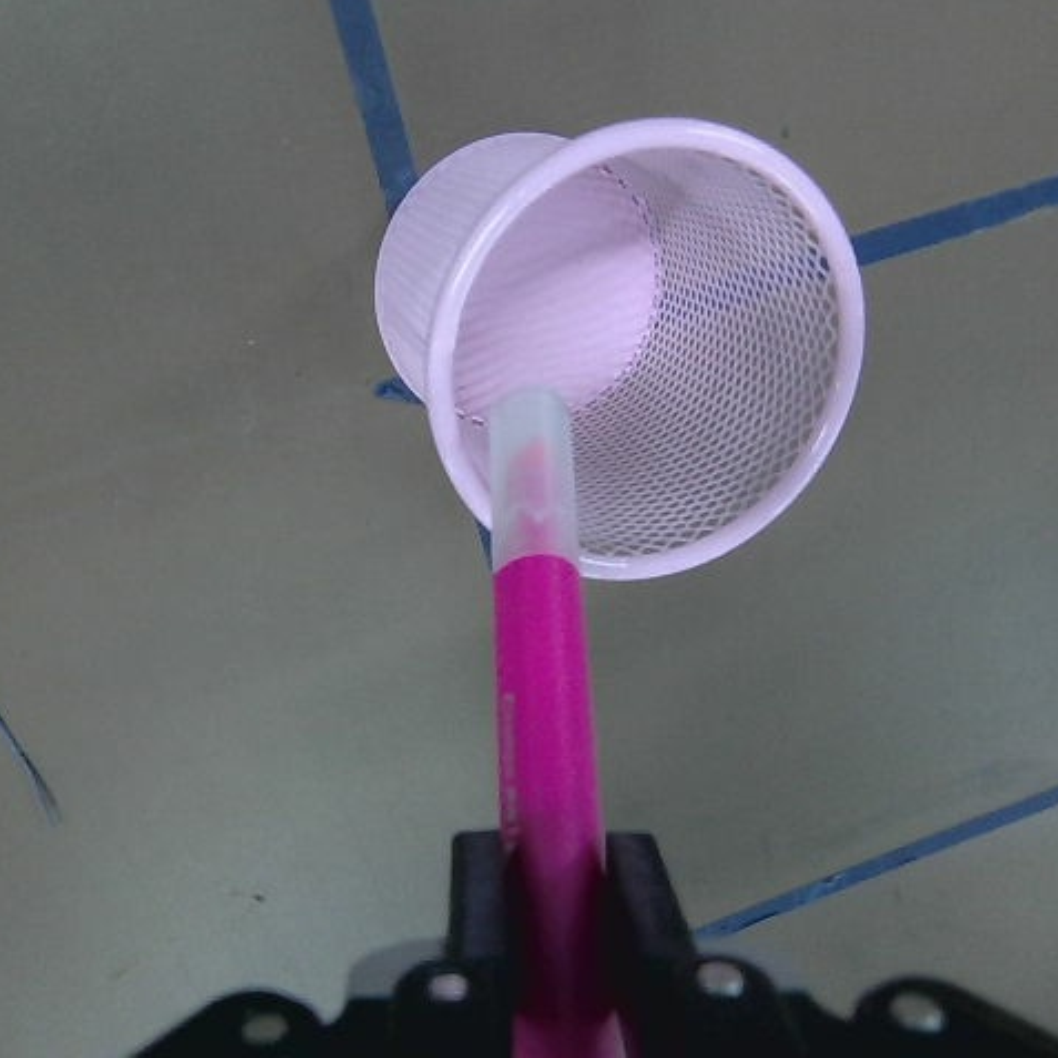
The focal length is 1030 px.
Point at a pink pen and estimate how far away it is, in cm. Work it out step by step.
Position in the image: (553, 835)
Opposite edges: (500, 728), (593, 722)
Size in the image = sqrt((593 - 500)**2 + (728 - 722)**2) = 93 px
Physical size ~ 1.4 cm
Depth = focal length * physical size / size in the image = 1030 * 1.4 / 93 = 15.5 cm
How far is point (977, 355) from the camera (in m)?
0.332
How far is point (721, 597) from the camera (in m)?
0.345
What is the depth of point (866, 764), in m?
0.388
